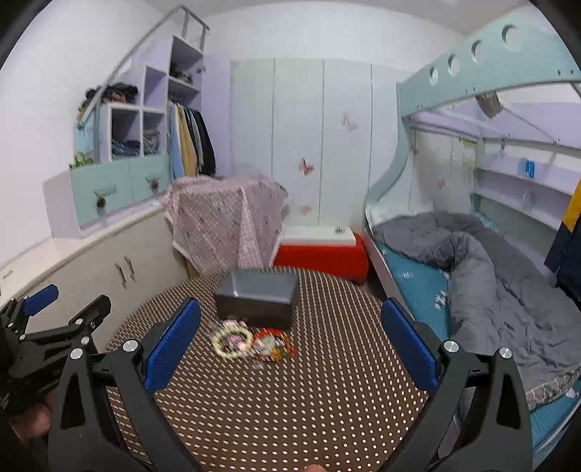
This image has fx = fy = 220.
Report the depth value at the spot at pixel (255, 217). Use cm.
122.6
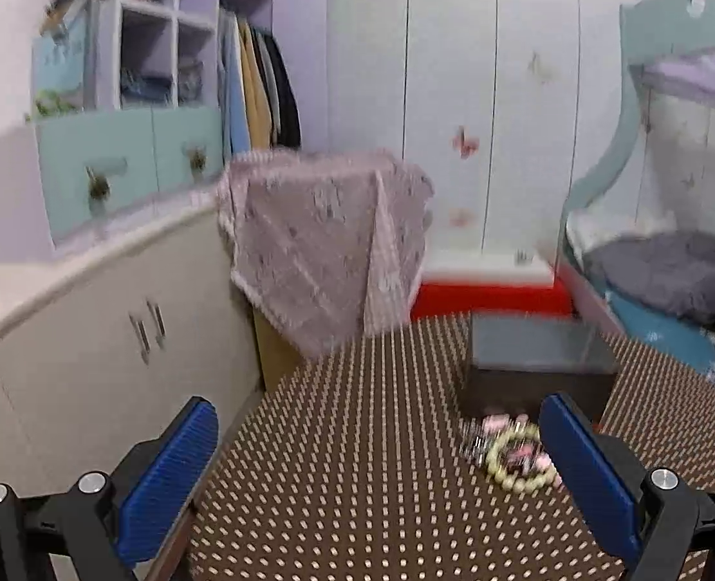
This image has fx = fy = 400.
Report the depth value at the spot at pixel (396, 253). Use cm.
108.8
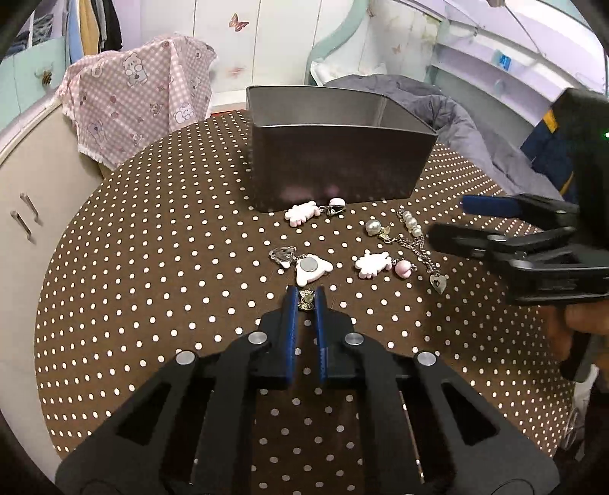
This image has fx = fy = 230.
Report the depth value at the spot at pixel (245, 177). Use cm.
19.4
